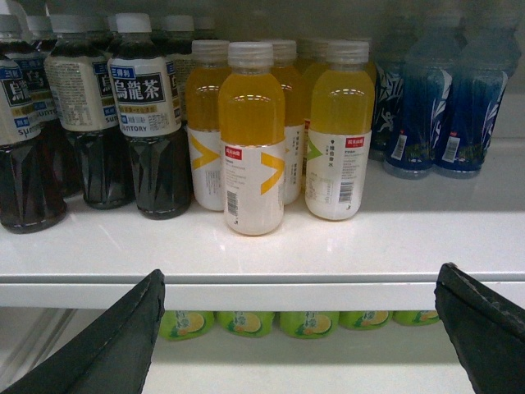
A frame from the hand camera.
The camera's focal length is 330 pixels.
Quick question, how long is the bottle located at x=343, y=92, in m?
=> 0.180 m
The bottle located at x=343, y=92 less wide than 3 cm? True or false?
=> false
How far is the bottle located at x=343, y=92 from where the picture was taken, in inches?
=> 12.1 in
